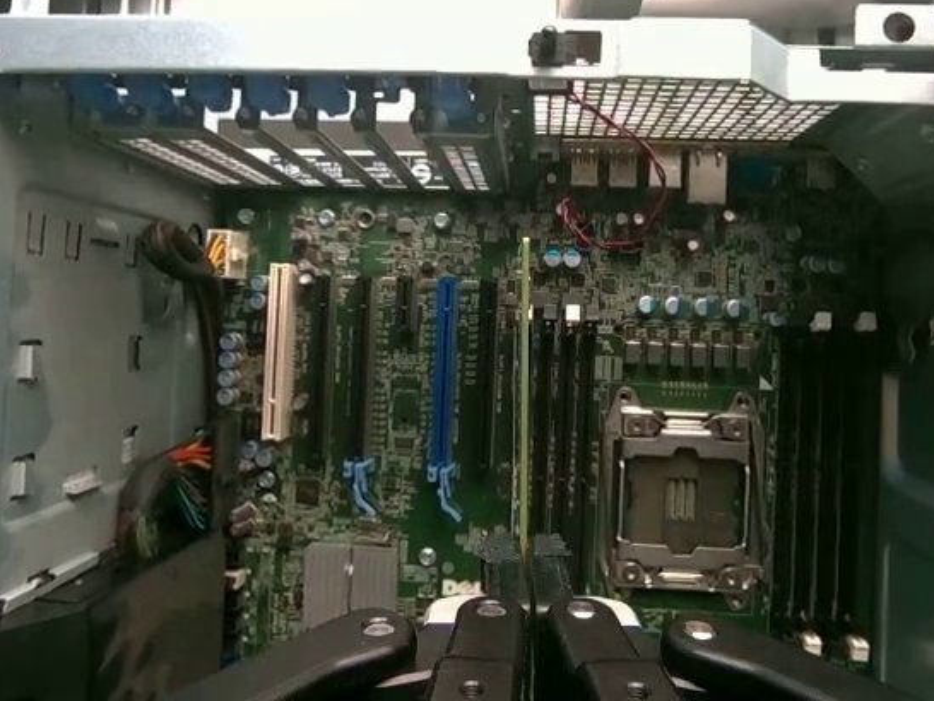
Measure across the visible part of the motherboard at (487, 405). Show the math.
True span ~ 31.4 cm
Endpoints: (223, 416), (866, 391)
Span in the image = sqrt((866 - 223)**2 + (416 - 391)**2) = 643 px
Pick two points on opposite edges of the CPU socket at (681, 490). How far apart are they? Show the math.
True span ~ 8.4 cm
Endpoints: (678, 588), (684, 411)
Span in the image = sqrt((684 - 678)**2 + (588 - 411)**2) = 177 px
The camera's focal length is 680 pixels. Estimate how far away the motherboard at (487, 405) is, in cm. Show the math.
Distance = focal length * true span / span in the image = 680 * 31.4 / 643 = 33.2 cm
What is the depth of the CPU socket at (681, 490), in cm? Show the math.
Distance = focal length * true span / span in the image = 680 * 8.4 / 177 = 32.3 cm
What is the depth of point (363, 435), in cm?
32.7
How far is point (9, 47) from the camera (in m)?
0.20
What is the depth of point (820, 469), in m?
0.32
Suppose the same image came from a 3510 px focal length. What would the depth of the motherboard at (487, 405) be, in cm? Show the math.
Distance = focal length * true span / span in the image = 3510 * 31.4 / 643 = 171.4 cm
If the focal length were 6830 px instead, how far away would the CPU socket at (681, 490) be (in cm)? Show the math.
Distance = focal length * true span / span in the image = 6830 * 8.4 / 177 = 324.1 cm
